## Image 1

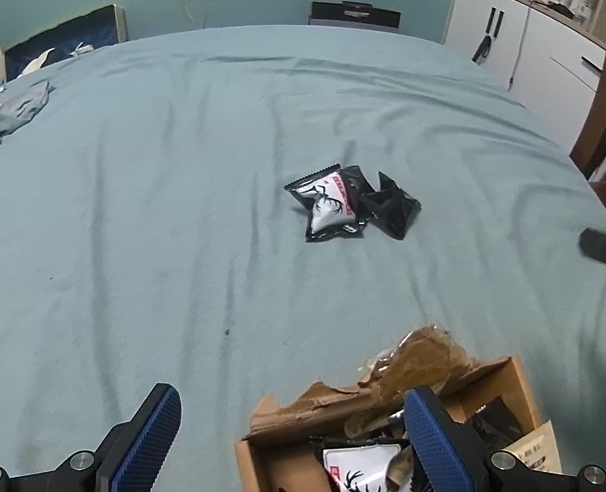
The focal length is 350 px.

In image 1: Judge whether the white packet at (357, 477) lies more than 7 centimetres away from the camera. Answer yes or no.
yes

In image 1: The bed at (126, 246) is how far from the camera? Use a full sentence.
The distance between the camera and the bed at (126, 246) comes out to 30.6 centimetres.

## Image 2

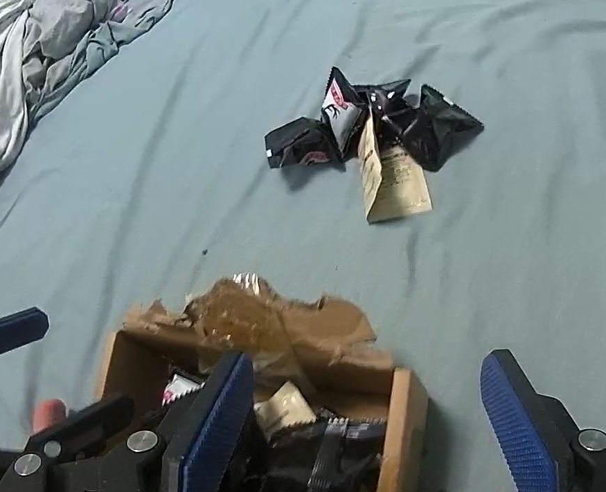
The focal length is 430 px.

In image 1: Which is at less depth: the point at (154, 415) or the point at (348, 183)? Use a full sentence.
For the point at (154, 415) versus the point at (348, 183), closer to the camera is the point at (154, 415).

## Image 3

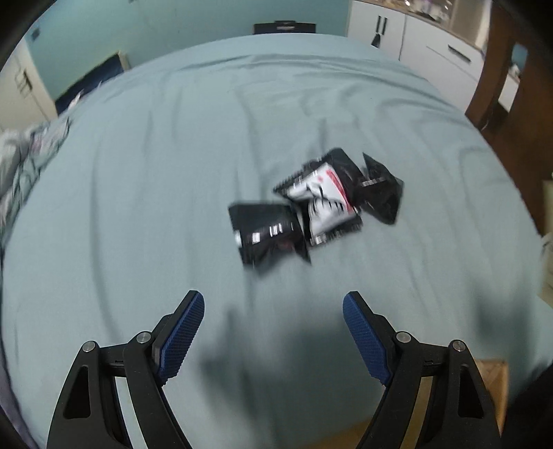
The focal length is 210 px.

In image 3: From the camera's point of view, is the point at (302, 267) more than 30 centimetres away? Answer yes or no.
no

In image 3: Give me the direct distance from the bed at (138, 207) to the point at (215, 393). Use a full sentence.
The 3D distance between the bed at (138, 207) and the point at (215, 393) comes to 19.4 centimetres.

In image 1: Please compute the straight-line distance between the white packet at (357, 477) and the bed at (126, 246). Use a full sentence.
The actual distance between the white packet at (357, 477) and the bed at (126, 246) is close to 27.8 centimetres.

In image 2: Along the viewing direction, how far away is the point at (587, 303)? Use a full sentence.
From where the picture was taken, the point at (587, 303) is about 21.1 centimetres away.

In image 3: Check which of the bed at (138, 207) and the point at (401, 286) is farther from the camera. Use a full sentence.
Between the point at (401, 286) and the bed at (138, 207), the one that lies farther from the camera is the bed at (138, 207).

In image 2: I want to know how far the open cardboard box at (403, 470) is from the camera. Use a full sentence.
The camera sees the open cardboard box at (403, 470) at a depth of 15.5 centimetres.

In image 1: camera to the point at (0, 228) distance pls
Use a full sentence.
The depth at the point at (0, 228) is 31.4 centimetres.

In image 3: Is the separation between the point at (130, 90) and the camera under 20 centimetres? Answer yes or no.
no

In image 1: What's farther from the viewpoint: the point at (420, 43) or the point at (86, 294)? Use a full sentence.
From the camera's viewpoint, the farther of the point at (420, 43) and the point at (86, 294) is the point at (420, 43).

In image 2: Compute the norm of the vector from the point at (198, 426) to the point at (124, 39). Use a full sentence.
Going straight from the point at (198, 426) to the point at (124, 39) covers 83.2 centimetres.

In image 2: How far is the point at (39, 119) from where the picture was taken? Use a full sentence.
From the look of it, the point at (39, 119) is 67.8 centimetres from the camera.

